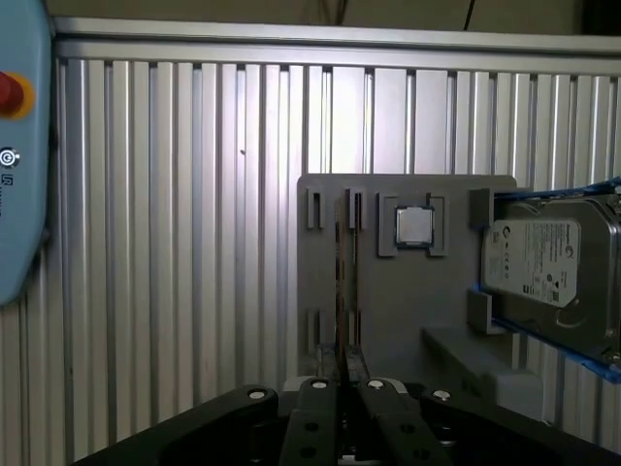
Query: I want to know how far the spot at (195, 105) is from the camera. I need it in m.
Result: 0.350 meters
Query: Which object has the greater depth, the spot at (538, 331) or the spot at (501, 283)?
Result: the spot at (501, 283)
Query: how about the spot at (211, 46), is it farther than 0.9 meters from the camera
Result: no
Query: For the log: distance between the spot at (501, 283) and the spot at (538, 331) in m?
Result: 0.054 meters
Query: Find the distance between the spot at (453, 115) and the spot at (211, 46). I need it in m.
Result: 0.234 meters
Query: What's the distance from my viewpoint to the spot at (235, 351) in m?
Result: 0.360 meters
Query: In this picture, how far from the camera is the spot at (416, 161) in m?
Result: 0.359 meters
